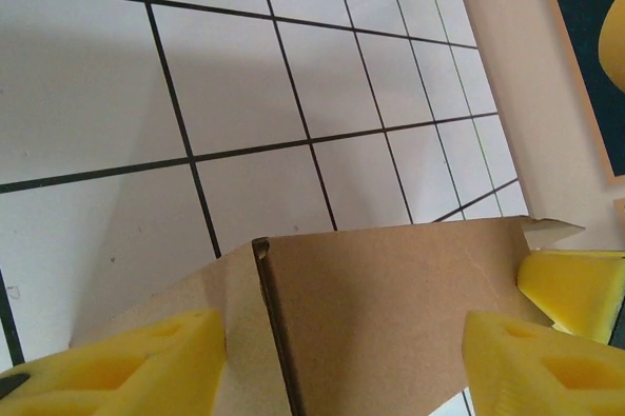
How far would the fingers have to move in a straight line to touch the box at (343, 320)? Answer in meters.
About 0.002 metres from the box.
